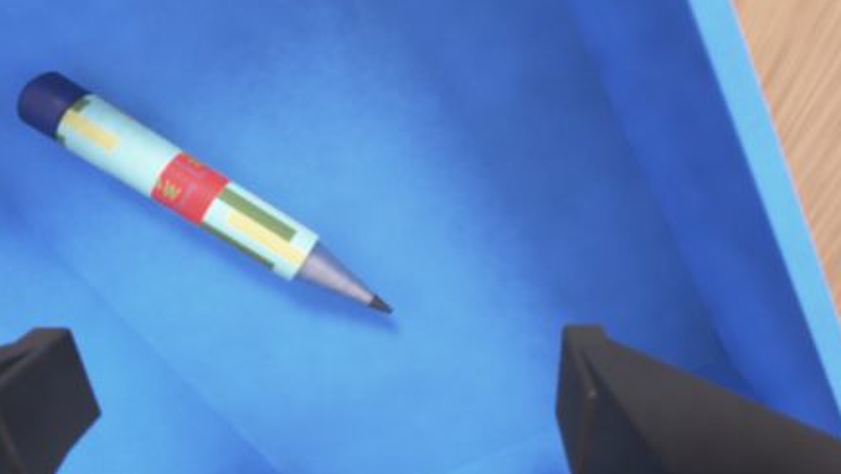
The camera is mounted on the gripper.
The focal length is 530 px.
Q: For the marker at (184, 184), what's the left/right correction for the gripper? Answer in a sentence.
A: In the left-right direction, the marker at (184, 184) is displaced from the claw by 4.3 centimeters left.
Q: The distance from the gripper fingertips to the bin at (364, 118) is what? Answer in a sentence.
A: The bin at (364, 118) lies roughly 7.0 centimeters from the fingertips.
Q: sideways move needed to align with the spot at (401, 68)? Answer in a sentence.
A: The side offset from the fingertips to the spot at (401, 68) works out to 0.9 centimeters right.
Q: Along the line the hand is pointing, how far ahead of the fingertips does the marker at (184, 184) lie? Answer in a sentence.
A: Counting only the direction the gripper points, the marker at (184, 184) is ahead of the jaw tips by 5.0 centimeters.
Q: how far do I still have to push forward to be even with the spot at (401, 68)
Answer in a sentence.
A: Counting only the direction the gripper points, the spot at (401, 68) is ahead of the jaw tips by 6.3 centimeters.
